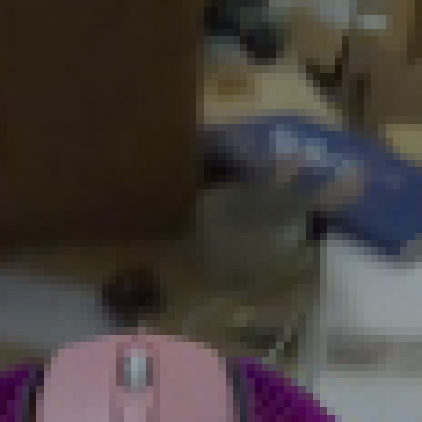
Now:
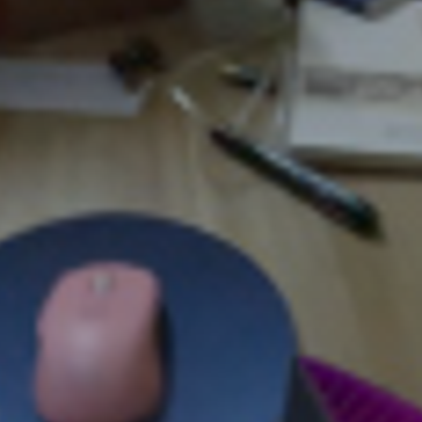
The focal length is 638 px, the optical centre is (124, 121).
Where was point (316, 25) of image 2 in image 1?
[341, 272]
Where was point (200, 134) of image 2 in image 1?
hidden
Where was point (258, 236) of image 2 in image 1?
out of view
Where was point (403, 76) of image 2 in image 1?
out of view
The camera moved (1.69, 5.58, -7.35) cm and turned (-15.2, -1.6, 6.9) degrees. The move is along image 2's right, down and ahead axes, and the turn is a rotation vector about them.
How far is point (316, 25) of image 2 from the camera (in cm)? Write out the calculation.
Match in image 1: (341, 272)
Lens distortion: too large to triangulate
Estimated depth: about 55.5 cm
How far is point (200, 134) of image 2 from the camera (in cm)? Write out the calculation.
Match in image 1: hidden, so can't triangulate
Estimated depth: about 48.5 cm
